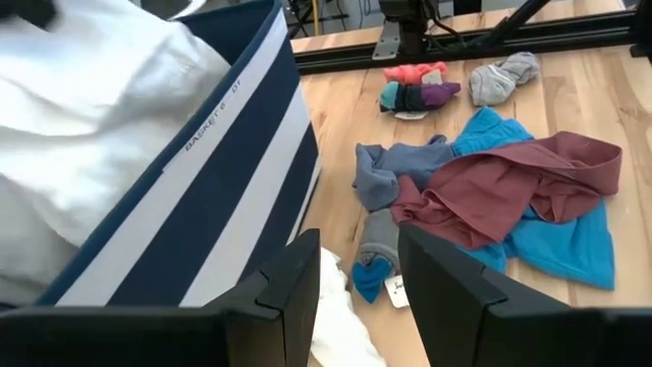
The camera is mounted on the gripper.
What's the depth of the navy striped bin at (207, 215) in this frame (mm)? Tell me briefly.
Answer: Approximately 289 mm.
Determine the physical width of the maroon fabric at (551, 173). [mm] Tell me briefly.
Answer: Probably around 85 mm.
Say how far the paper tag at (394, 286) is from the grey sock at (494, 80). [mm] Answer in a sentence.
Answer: I get 375 mm.
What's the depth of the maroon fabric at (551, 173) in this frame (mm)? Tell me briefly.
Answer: Roughly 370 mm.
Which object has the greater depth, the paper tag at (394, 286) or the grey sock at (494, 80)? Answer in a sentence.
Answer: The farther one is the grey sock.
